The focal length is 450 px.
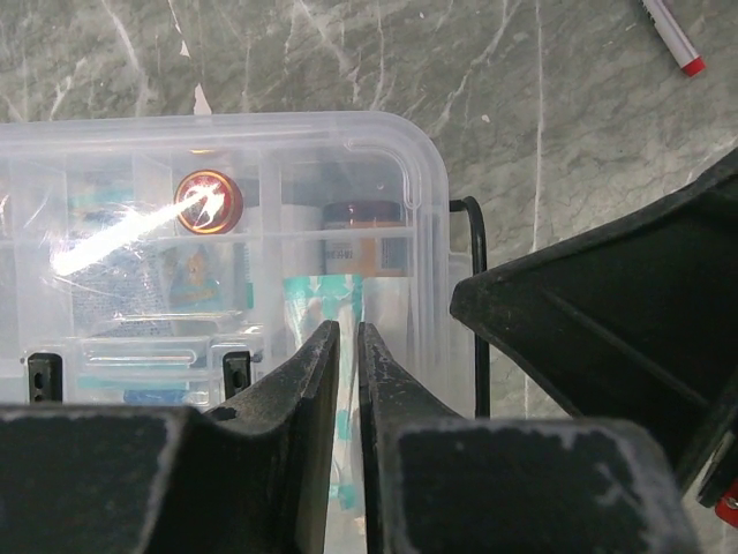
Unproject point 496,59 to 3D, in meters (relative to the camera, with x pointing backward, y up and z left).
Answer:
(-0.277, 0.136, -0.079)

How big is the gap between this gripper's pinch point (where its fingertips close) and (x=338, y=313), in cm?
1.6

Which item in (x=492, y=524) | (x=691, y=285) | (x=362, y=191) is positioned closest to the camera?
(x=492, y=524)

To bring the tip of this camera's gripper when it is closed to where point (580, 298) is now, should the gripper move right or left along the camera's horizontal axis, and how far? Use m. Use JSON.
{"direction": "right", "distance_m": 0.051}

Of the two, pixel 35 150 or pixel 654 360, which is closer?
pixel 654 360

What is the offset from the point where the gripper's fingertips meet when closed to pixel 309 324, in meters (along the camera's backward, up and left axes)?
(-0.009, 0.003, 0.022)

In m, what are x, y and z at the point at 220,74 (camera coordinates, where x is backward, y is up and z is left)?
(-0.284, 0.130, 0.093)

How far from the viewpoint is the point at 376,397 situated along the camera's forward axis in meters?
0.086

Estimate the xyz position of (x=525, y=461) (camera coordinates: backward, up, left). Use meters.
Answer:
(-0.032, -0.013, -0.011)

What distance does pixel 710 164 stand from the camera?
0.274 m

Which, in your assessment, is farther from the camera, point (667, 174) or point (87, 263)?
point (667, 174)

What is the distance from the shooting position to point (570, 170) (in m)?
0.278

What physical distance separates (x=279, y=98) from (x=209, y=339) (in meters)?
0.185

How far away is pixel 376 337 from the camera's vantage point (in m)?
0.126

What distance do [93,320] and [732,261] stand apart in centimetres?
18.3

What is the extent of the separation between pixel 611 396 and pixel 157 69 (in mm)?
308

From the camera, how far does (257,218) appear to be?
157 millimetres

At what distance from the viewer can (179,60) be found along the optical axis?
0.934ft

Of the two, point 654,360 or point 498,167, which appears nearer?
point 654,360

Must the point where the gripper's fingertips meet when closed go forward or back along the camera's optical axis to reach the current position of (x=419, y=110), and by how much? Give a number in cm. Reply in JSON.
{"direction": "forward", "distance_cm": 13.1}

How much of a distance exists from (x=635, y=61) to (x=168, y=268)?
29.2 centimetres

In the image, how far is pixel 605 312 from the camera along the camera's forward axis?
0.350 ft

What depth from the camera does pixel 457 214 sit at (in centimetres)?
28.1

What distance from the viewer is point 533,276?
11.9 cm

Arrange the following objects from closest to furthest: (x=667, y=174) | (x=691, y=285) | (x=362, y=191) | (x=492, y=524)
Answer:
(x=492, y=524) → (x=691, y=285) → (x=362, y=191) → (x=667, y=174)

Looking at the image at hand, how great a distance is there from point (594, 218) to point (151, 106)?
28.8 cm

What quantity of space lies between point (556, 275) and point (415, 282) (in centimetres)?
5.1
